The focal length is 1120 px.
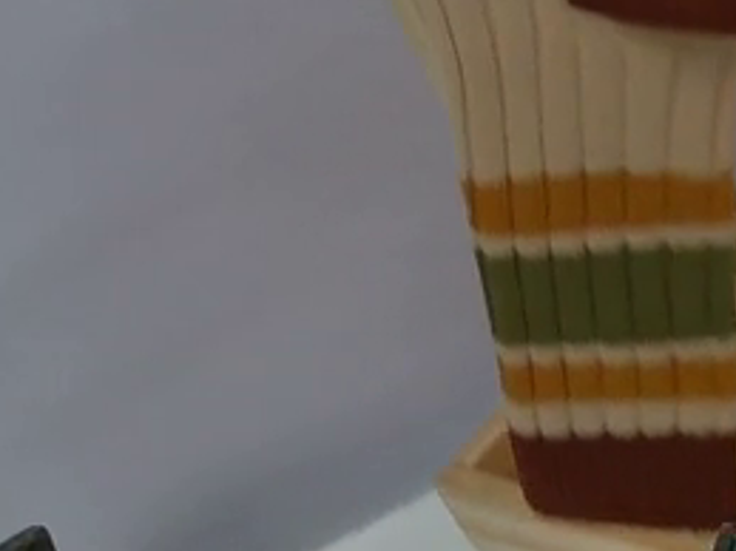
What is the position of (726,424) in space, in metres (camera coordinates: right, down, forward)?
(0.104, 0.044, 0.318)

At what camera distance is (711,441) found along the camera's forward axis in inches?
12.67

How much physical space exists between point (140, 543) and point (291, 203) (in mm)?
241

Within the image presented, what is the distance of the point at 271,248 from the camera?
0.63m

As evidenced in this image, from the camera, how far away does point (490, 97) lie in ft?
0.93

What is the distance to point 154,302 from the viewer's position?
2.063 ft

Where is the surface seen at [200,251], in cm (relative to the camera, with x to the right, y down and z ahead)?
(-9.2, -1.2, 62.1)

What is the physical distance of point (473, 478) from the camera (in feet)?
1.73

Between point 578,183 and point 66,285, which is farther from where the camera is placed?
point 66,285

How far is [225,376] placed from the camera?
0.65 metres

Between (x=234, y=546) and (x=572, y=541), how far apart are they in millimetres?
289

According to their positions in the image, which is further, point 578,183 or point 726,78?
point 578,183

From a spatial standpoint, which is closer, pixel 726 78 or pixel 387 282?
pixel 726 78

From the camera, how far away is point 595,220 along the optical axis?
29.4 centimetres

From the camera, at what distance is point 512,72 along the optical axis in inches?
10.96

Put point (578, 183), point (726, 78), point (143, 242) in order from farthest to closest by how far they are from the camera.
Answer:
1. point (143, 242)
2. point (578, 183)
3. point (726, 78)

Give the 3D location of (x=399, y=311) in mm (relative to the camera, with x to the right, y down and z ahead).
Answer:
(19, 22, 656)

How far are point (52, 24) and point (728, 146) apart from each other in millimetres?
386

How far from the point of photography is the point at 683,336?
30.5cm

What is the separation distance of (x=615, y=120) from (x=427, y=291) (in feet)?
1.24

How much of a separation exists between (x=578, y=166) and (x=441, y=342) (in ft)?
1.27

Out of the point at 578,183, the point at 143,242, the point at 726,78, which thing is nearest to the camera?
the point at 726,78

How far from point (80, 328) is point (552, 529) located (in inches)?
11.57
